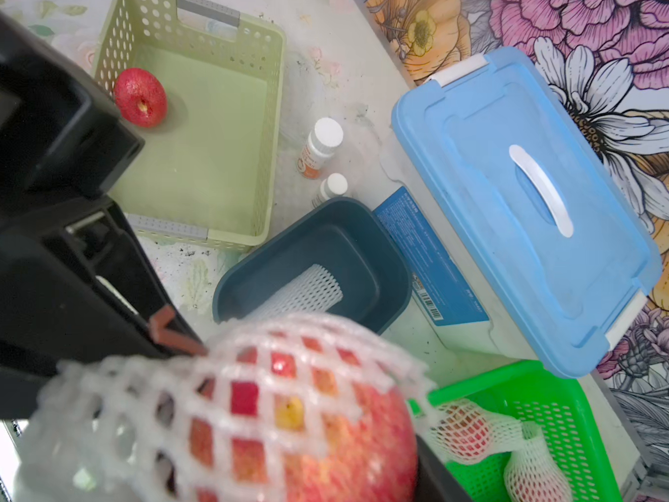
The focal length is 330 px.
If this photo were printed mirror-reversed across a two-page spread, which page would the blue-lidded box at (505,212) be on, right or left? left
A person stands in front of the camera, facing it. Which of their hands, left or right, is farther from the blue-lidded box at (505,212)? right
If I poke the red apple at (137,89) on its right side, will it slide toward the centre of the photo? no
